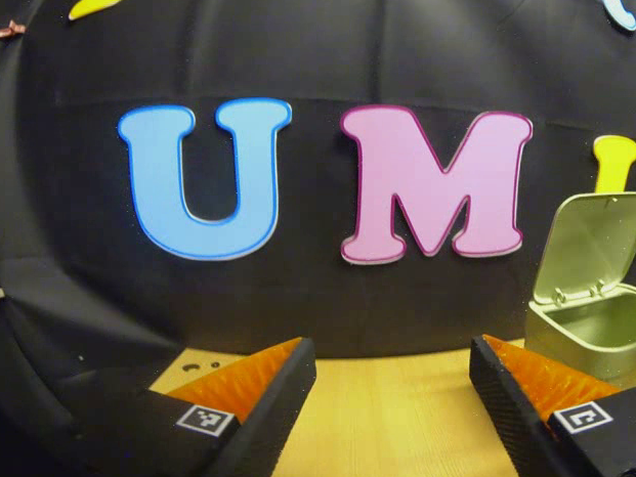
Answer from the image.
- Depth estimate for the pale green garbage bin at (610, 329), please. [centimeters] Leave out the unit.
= 38.6
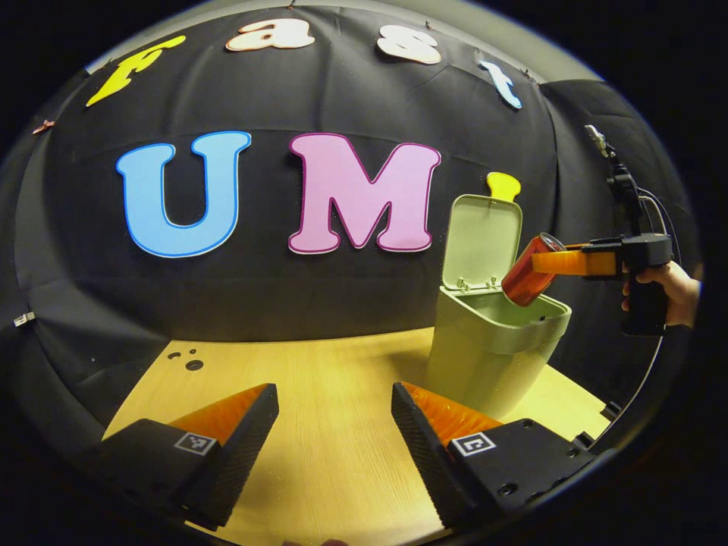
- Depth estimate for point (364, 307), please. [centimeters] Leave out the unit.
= 64.5
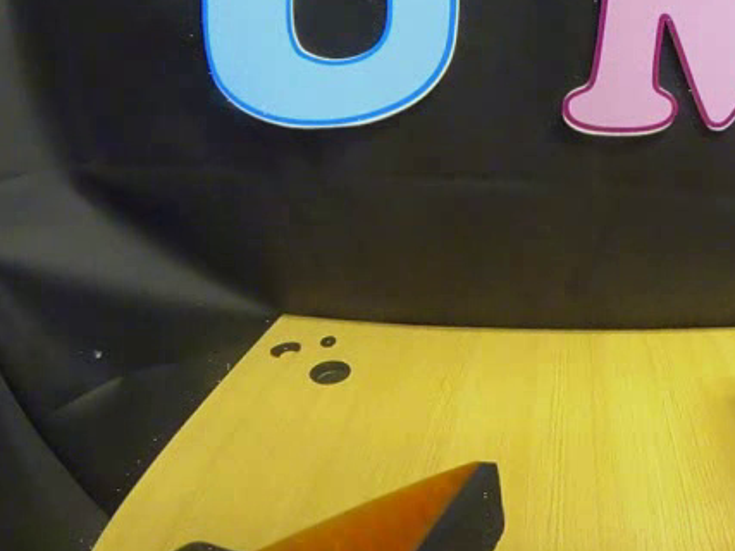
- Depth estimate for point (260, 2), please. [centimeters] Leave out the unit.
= 51.3
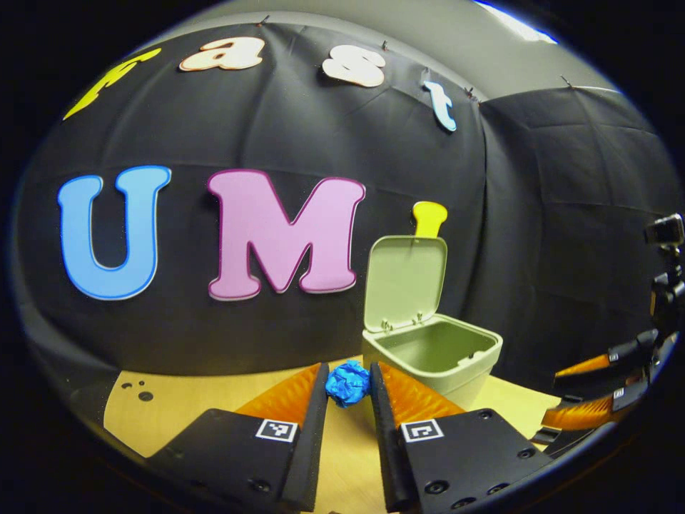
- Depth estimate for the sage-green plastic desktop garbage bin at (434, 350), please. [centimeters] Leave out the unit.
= 47.0
